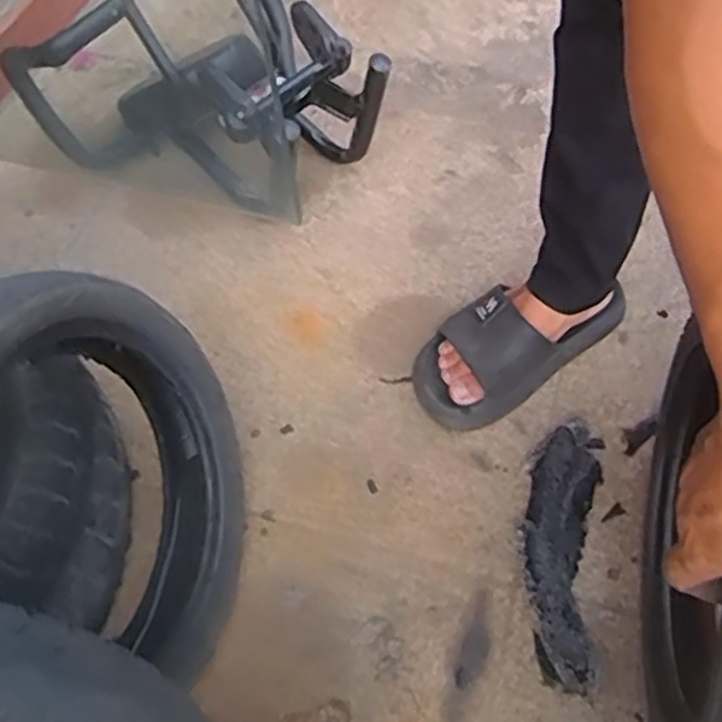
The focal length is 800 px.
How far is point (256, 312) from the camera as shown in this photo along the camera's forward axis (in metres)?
0.92

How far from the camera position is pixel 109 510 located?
0.73m

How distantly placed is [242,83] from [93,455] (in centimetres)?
44.8

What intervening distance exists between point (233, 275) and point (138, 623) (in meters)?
0.40

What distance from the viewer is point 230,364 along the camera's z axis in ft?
2.90

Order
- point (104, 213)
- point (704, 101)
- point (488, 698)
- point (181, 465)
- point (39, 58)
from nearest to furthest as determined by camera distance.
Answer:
1. point (704, 101)
2. point (488, 698)
3. point (181, 465)
4. point (39, 58)
5. point (104, 213)

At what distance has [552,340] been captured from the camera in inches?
31.67

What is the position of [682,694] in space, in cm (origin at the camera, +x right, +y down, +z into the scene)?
(23.3, 24.1, 57.1)

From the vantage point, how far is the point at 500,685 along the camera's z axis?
2.273 feet

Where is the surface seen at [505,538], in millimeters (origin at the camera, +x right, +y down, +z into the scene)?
(137, 165, 750)

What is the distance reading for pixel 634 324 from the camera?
85.5 cm

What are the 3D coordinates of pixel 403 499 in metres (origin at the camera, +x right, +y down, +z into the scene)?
(0.043, 0.133, 0.784)

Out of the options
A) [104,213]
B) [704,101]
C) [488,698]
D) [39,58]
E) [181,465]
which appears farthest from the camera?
[104,213]

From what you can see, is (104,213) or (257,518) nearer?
(257,518)

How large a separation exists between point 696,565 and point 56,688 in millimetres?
327

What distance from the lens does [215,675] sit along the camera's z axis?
714 millimetres

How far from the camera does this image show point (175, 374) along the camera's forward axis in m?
0.70

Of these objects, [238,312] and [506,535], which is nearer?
[506,535]

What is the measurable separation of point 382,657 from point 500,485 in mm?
192

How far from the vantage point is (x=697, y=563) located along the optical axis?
1.303ft

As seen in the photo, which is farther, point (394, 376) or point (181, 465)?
point (394, 376)

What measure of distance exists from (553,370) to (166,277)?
1.484 feet

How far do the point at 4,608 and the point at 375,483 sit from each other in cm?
40.4
